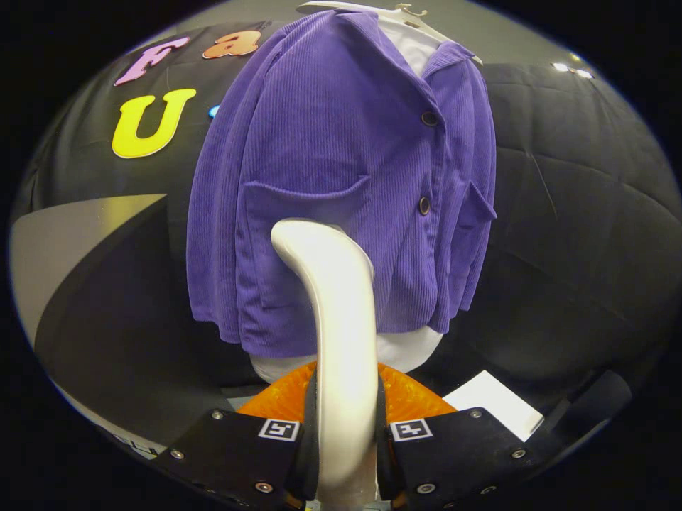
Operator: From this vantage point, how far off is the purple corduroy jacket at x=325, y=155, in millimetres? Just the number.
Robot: 207
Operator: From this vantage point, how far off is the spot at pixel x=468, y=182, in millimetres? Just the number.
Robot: 243
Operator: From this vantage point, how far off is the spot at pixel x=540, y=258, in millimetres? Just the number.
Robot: 502
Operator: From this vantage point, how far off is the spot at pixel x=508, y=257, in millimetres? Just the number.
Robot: 604
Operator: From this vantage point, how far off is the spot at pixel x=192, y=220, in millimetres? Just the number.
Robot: 229
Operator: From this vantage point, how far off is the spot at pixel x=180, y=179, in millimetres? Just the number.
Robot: 599
